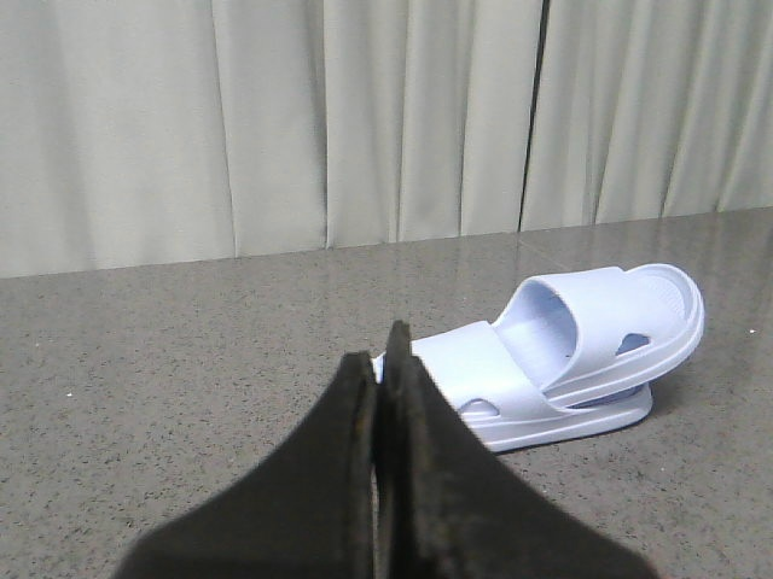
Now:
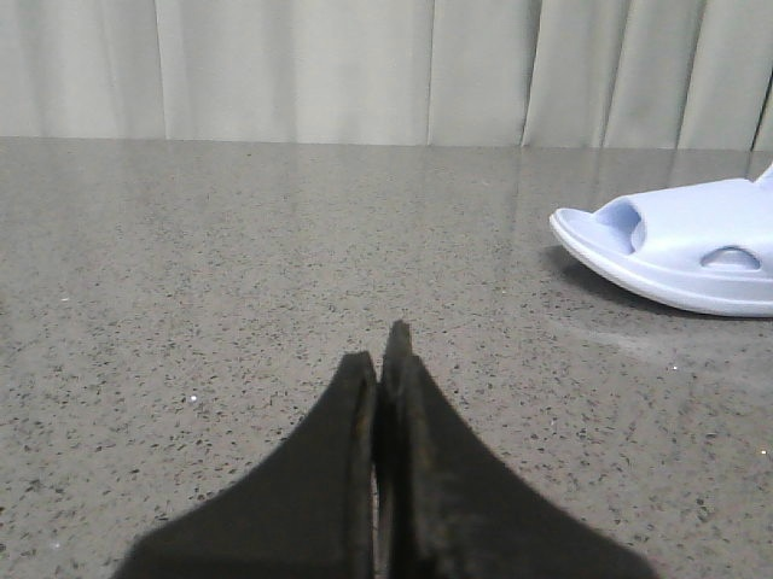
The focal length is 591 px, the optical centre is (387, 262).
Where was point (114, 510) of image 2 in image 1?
out of view
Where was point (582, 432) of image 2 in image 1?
out of view
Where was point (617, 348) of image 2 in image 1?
hidden
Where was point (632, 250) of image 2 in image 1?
hidden
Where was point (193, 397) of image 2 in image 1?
out of view
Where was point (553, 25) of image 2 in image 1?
[339, 143]
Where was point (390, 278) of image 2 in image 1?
[189, 464]
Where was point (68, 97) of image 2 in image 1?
out of view
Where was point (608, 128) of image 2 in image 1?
[400, 224]
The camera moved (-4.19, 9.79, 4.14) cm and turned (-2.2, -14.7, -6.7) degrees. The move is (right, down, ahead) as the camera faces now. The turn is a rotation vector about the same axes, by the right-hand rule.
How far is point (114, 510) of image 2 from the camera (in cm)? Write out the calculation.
In image 1: out of view, so can't triangulate
Depth by eye ≈ 20.1 cm
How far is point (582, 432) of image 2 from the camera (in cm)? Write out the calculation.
In image 1: out of view, so can't triangulate
Depth by eye ≈ 24.3 cm
